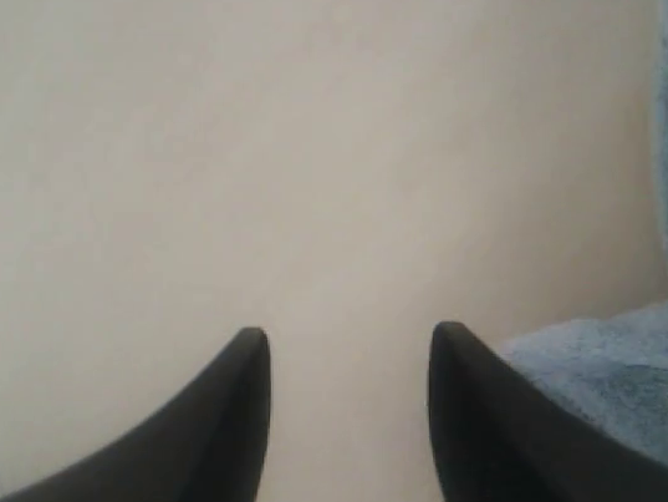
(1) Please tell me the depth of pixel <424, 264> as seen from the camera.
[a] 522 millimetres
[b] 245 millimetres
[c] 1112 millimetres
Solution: b
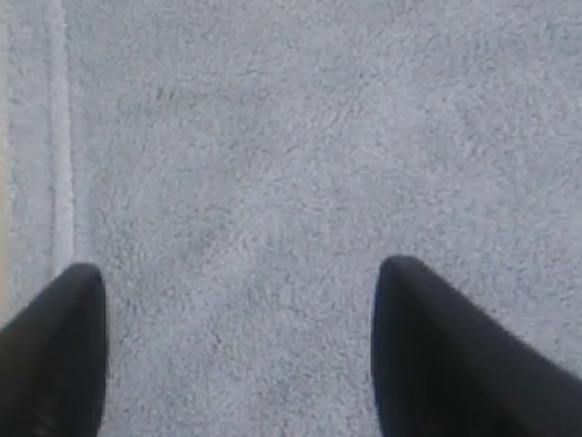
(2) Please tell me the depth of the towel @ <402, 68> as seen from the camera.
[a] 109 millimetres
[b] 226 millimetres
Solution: b
